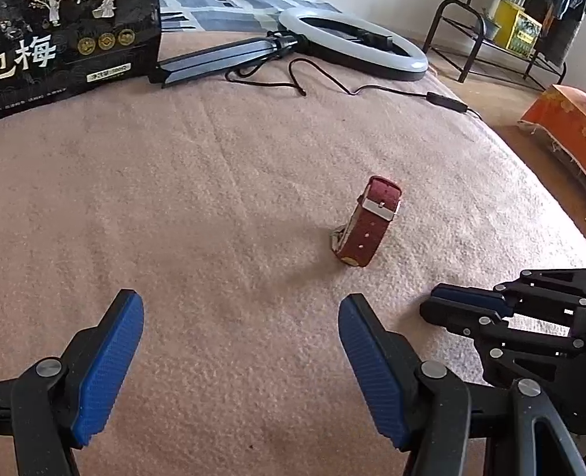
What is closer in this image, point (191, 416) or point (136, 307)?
point (136, 307)

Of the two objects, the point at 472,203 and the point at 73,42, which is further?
the point at 472,203

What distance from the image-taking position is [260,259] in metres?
0.213

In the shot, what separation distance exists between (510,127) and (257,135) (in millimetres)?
1601

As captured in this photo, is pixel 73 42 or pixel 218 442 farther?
pixel 73 42

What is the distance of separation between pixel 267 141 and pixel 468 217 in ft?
0.628

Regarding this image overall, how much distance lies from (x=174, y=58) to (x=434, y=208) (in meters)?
0.274

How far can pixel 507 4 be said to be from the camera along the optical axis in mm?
1462

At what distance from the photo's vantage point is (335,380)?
0.178m

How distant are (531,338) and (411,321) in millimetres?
79

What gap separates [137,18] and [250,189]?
20.1 centimetres

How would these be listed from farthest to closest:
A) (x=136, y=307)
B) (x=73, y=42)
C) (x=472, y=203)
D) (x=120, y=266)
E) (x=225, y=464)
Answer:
1. (x=472, y=203)
2. (x=73, y=42)
3. (x=120, y=266)
4. (x=225, y=464)
5. (x=136, y=307)

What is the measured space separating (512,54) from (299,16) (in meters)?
1.904

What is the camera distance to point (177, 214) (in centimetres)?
21.8

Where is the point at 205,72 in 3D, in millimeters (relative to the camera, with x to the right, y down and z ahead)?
(-85, -166, 323)

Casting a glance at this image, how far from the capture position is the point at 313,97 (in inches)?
14.18

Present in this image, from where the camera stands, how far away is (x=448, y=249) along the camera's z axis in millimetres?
264

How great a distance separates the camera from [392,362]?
85mm

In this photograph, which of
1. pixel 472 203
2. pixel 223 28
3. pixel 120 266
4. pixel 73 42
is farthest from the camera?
pixel 223 28

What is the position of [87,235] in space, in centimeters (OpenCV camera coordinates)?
(-12.2, 0.1, 18.8)

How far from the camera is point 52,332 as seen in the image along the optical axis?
0.147 metres

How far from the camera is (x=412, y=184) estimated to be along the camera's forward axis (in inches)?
11.85

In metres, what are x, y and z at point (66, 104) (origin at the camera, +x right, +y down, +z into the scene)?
(-0.202, -0.119, 0.258)
